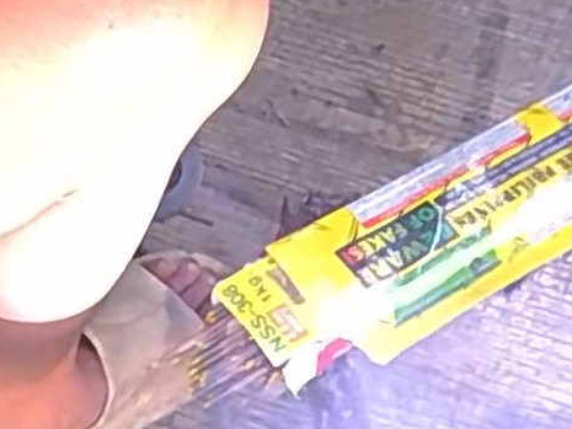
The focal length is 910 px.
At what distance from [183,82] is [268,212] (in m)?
0.541

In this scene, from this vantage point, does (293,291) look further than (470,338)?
No

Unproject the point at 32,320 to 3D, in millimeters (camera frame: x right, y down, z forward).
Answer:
(-117, 49, 410)

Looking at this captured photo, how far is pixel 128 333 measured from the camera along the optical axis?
0.675m

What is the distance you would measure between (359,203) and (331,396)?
0.099 m

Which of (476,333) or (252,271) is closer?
(252,271)

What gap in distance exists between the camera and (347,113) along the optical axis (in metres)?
0.927

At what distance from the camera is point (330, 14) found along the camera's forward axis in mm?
1002

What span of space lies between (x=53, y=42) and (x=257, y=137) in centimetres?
64.4

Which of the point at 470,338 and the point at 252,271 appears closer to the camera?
the point at 252,271

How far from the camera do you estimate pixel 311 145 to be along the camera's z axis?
0.901 m

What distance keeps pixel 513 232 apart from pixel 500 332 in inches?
13.50

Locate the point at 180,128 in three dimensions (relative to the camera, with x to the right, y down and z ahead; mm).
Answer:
(-40, -32, 339)

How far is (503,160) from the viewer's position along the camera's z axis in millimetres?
510

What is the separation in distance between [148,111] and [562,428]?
0.573 meters

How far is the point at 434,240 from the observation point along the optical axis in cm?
47.5

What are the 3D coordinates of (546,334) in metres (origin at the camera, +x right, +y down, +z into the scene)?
(0.220, 0.103, 0.823)

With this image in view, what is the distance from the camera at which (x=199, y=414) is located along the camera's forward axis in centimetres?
73.9

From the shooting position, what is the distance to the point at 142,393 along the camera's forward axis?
26.86 inches

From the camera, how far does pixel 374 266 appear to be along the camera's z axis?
458 mm

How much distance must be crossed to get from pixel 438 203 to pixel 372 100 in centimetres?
46.8
